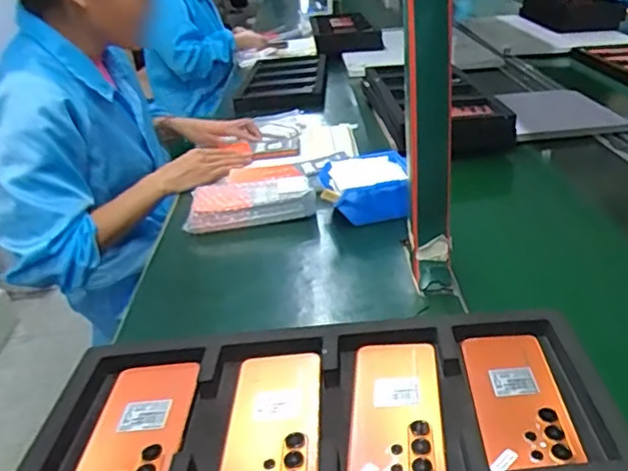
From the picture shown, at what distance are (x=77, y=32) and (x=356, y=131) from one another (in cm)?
55.6

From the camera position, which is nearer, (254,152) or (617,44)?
(254,152)

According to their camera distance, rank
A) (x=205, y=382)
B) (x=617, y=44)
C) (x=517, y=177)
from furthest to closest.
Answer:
(x=617, y=44), (x=517, y=177), (x=205, y=382)

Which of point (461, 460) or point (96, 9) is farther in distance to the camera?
point (96, 9)

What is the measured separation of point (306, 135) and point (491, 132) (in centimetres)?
40.9

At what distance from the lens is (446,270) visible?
69.6 centimetres

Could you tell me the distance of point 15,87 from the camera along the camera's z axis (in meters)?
0.92

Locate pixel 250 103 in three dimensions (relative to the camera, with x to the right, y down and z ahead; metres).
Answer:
(-0.158, -0.343, 1.585)

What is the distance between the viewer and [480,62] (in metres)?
1.70

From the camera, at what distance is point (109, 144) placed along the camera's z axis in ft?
3.38

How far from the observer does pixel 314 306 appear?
2.306 ft

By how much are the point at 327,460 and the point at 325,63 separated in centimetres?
151.4

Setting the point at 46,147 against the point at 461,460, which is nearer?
the point at 461,460

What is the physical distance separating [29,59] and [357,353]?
2.257 feet

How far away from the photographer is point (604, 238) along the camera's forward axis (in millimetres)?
1179

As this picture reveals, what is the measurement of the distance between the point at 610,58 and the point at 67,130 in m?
1.50

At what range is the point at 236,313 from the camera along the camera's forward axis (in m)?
0.73

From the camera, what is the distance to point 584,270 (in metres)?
1.21

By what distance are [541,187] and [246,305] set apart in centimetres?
70.2

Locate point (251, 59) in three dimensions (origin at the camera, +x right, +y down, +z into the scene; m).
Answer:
(-0.206, -0.605, 2.101)

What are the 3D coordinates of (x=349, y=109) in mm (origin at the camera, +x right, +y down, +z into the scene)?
(92, -306, 1447)

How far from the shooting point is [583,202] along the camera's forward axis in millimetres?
1156

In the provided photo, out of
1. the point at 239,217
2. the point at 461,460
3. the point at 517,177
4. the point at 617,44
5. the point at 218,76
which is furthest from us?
the point at 218,76
